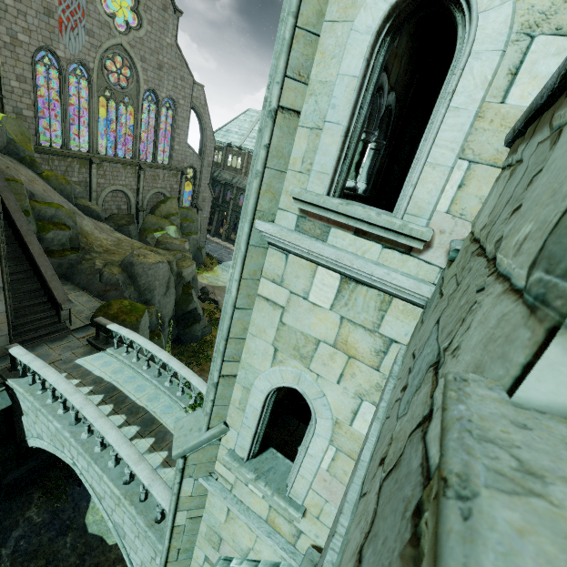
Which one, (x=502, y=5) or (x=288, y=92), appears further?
(x=288, y=92)

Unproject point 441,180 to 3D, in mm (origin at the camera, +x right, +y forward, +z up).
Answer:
(1433, 2636, 935)

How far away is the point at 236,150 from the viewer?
45.0 m

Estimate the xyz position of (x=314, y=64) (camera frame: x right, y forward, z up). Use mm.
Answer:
(315, 2966, 2247)

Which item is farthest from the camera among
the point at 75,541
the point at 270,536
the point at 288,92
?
the point at 75,541

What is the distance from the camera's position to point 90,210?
2421 centimetres

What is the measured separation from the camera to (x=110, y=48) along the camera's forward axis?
24572mm

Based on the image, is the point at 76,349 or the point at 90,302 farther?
the point at 90,302

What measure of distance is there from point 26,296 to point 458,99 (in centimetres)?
1727

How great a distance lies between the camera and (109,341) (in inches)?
533

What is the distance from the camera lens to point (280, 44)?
10.1ft

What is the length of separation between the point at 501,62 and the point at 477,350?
9.26ft

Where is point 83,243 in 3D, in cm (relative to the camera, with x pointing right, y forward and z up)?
(-1374, 1992, 277)

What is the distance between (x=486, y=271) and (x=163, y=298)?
20.8 meters

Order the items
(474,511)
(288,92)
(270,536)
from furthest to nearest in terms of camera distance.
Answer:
(270,536), (288,92), (474,511)

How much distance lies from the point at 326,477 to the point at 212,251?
41.2 meters

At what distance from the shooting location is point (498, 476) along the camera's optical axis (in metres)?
0.33

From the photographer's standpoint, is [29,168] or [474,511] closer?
[474,511]

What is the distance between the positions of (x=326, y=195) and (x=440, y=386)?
2676 millimetres

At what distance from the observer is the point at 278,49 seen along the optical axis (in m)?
3.16

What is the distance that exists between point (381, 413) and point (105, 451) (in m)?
9.94

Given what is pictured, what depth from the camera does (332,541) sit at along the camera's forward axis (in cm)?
125

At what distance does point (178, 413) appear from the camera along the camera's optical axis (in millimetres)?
10950
